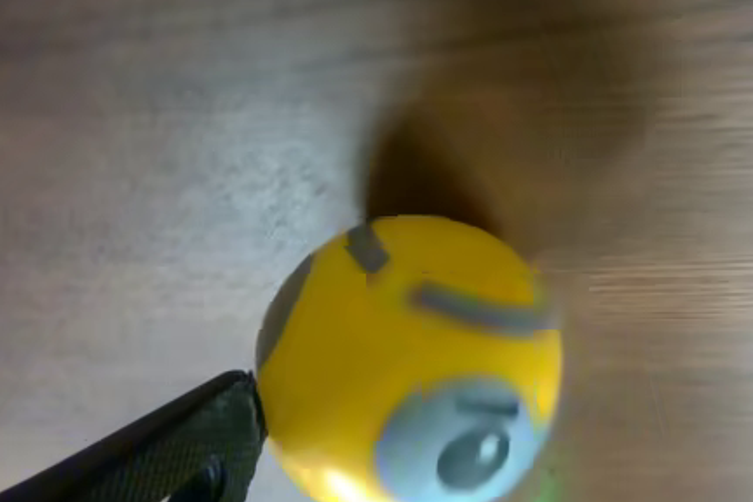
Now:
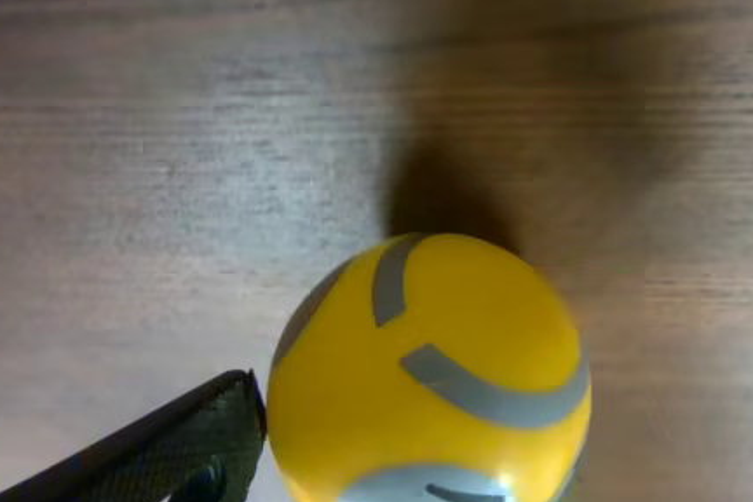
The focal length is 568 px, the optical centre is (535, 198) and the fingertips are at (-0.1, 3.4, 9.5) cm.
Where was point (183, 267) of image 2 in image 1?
[152, 275]
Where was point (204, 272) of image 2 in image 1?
[172, 279]
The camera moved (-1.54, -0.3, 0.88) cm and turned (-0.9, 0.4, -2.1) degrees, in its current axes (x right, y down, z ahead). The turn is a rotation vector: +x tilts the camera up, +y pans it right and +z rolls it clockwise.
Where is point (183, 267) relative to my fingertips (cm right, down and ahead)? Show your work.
Same point in image 1: (152, 275)
Lens distortion: small
With the camera's turn undone = (152, 275) rotated by (0.9, -0.4, 2.1) degrees = (144, 252)
Disparity in x = 144 - 183 = -39 px
Pixels from centre = 144 - 535 = -391 px
Depth = (focal length * move right - pixels from centre * move ahead) / disparity = (568 * (-1.54) - (-391) * 0.88) / (-39) = (-874.72 - (-344.08)) / (-39) = -530.64 / (-39) = 13.6 cm
Right of the camera = (x - centre x) * depth / focal length = (183 - 535) * 13.6 / 568 = -8.4 cm
Down from the camera = (y - centre y) * depth / focal length = (267 - 198) * 13.6 / 568 = 1.7 cm
From the fingertips = (right, down, depth) - fingertips = (-8.4, 1.7, 13.6) - (-0.1, 3.4, 9.5) = (-8.3, -1.7, 4.1) cm
Between the fingers? no
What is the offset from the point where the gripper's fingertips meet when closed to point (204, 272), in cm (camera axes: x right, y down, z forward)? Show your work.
Same point in image 1: (172, 279)
Lens distortion: small
With the camera's turn undone = (172, 279) rotated by (0.9, -0.4, 2.1) degrees = (165, 257)
Disparity in x = 165 - 204 = -39 px
Pixels from centre = 165 - 535 = -370 px
Depth = (focal length * move right - pixels from centre * move ahead) / disparity = (568 * (-1.54) - (-370) * 0.88) / (-39) = (-874.72 - (-325.6)) / (-39) = -549.12 / (-39) = 14.1 cm
Right of the camera = (x - centre x) * depth / focal length = (204 - 535) * 14.1 / 568 = -8.2 cm
Down from the camera = (y - centre y) * depth / focal length = (272 - 198) * 14.1 / 568 = 1.8 cm
From the fingertips = (right, down, depth) - fingertips = (-8.2, 1.8, 14.1) - (-0.1, 3.4, 9.5) = (-8.1, -1.6, 4.6) cm
Between the fingers? no
